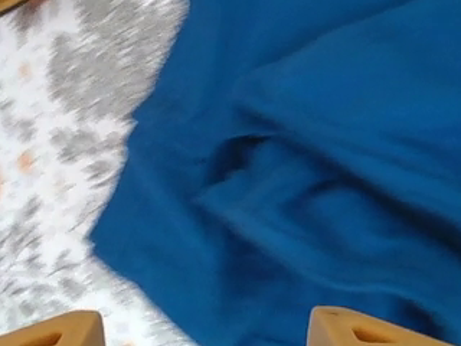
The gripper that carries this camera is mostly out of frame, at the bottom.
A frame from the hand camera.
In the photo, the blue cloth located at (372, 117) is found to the right of the gripper.
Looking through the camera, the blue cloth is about 8.3 inches away.
